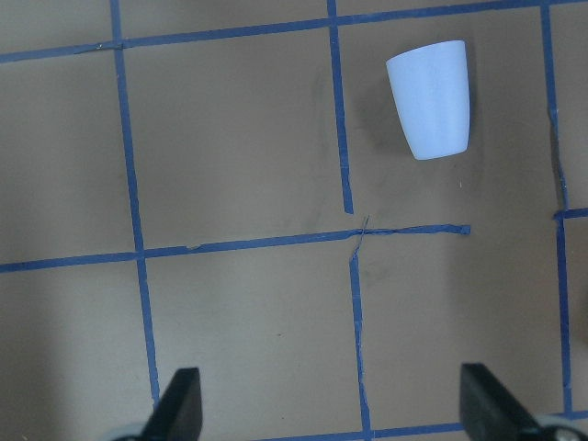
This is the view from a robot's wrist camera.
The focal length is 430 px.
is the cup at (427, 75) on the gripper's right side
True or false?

True

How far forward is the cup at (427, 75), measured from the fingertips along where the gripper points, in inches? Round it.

~11 inches

